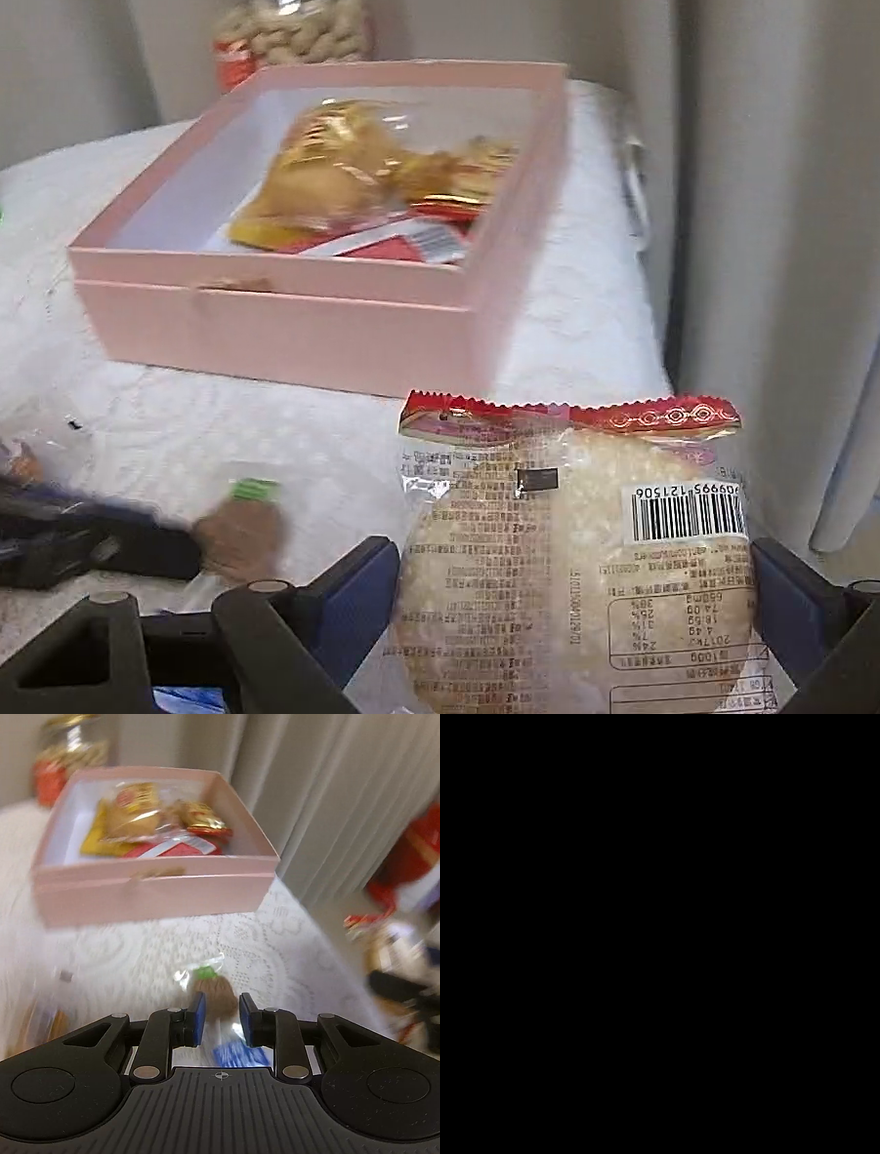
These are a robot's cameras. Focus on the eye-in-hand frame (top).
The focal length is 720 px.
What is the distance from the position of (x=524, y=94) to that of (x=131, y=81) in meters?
0.39

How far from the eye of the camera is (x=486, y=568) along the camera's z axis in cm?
12.5

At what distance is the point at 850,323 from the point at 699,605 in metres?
0.56

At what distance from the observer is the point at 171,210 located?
367 mm

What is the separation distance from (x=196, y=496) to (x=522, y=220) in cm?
18.0

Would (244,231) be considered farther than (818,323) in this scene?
No

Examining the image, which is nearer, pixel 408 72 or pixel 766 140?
pixel 408 72

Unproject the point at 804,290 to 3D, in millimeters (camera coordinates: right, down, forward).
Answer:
(311, -61, 580)

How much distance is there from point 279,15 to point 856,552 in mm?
852

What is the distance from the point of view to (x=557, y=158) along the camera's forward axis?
0.38 m

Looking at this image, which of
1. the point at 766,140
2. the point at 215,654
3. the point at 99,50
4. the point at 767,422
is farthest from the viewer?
the point at 767,422

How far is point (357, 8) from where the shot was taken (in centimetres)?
47.5

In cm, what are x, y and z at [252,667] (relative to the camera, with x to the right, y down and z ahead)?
(-2.2, 3.3, 7.4)

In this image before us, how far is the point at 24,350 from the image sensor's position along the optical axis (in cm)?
37.7

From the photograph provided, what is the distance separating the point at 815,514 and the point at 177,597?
724 mm

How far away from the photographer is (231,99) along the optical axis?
0.41 m

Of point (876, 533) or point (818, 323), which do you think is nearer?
point (818, 323)

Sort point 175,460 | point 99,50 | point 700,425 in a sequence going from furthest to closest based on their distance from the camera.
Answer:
point 99,50, point 175,460, point 700,425

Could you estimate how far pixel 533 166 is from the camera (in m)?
0.33

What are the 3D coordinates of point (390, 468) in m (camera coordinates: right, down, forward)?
(-0.019, 0.042, 0.279)

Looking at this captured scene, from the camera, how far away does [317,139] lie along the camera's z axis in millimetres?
357

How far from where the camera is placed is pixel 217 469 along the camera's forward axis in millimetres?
291

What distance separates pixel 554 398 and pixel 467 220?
0.11 meters
